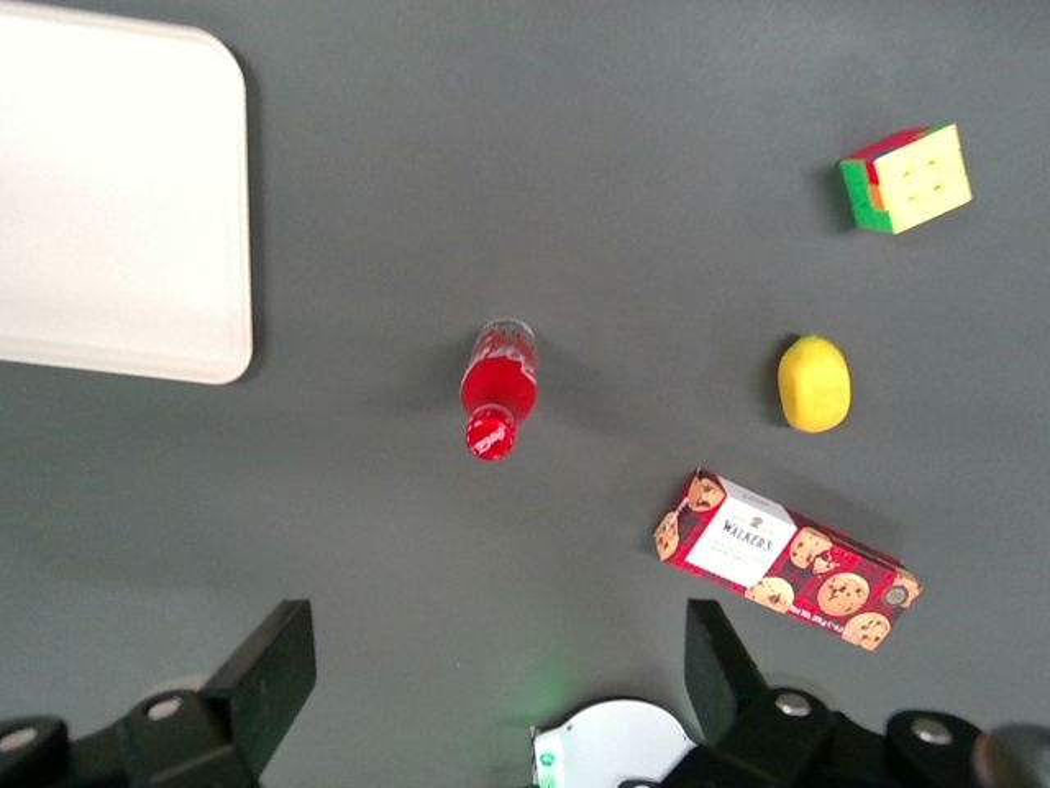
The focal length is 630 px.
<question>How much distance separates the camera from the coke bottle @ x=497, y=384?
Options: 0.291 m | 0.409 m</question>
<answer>0.409 m</answer>
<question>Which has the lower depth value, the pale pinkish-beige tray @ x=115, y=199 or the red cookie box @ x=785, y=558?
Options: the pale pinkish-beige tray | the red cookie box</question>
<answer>the pale pinkish-beige tray</answer>
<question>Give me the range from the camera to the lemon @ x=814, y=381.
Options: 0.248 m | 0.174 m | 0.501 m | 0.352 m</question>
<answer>0.501 m</answer>
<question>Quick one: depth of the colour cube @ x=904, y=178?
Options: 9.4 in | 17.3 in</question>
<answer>17.3 in</answer>
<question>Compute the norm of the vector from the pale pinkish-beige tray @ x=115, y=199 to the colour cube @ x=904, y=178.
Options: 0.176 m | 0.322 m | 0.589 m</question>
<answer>0.589 m</answer>
